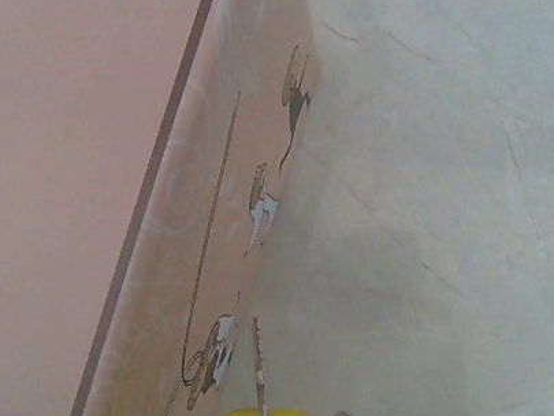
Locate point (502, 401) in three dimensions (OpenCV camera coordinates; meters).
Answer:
(0.058, 0.049, 0.136)

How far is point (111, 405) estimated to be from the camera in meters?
0.065

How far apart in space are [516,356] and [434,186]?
48 millimetres

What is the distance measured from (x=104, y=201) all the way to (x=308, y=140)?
3.64 inches

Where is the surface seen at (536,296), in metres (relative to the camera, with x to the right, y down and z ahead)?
(0.066, 0.023, 0.138)

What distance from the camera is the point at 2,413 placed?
0.215 feet

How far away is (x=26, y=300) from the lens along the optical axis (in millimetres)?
66

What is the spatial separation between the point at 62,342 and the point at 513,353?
11.5 centimetres

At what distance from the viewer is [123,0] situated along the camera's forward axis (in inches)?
2.67

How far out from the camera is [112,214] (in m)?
0.065

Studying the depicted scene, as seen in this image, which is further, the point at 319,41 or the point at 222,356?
the point at 319,41

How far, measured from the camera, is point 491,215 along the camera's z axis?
141 millimetres

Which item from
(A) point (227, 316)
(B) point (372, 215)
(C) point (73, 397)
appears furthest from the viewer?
(B) point (372, 215)

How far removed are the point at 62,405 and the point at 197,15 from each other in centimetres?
5.1

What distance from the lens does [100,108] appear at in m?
0.067

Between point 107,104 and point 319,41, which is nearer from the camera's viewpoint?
point 107,104

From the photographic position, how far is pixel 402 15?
15.1 cm

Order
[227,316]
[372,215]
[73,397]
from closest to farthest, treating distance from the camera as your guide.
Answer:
1. [73,397]
2. [227,316]
3. [372,215]

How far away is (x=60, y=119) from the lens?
68 millimetres

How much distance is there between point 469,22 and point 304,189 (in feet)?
0.205

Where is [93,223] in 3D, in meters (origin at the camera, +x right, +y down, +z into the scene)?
(-0.023, 0.002, 0.065)

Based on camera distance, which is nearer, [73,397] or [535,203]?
[73,397]
